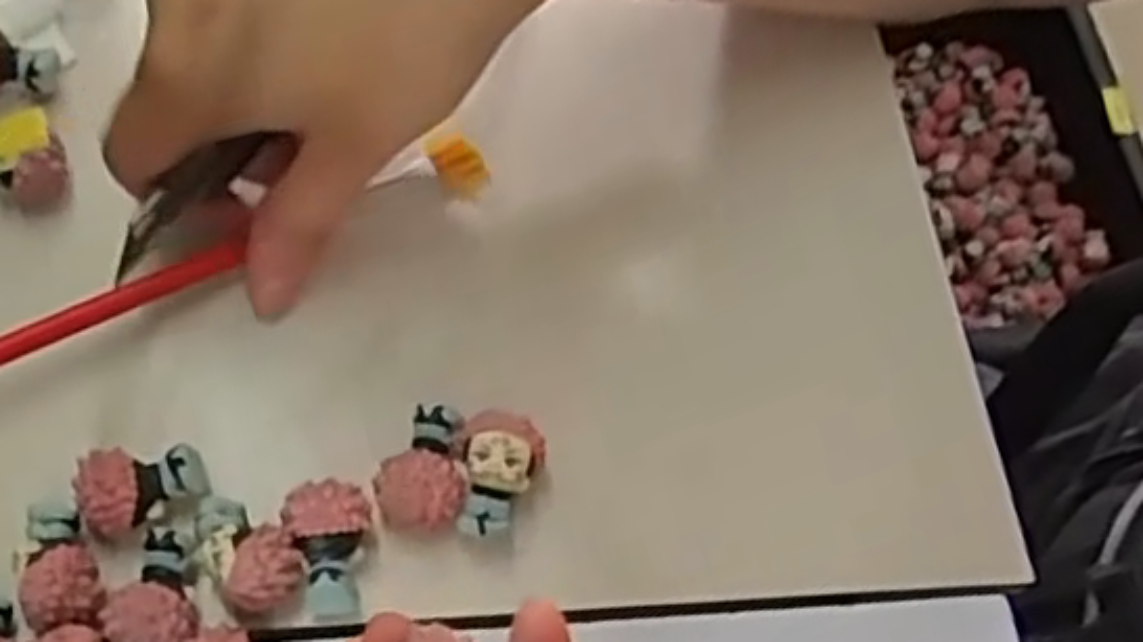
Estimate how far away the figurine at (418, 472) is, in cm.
29.3
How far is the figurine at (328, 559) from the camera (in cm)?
28.4
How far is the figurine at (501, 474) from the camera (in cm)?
29.2
